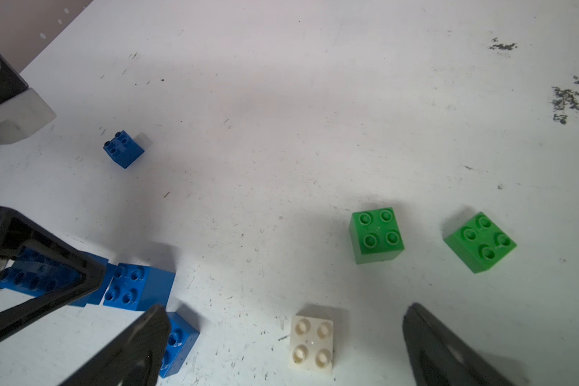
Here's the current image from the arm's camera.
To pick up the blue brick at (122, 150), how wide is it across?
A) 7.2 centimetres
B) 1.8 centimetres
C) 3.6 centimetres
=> C) 3.6 centimetres
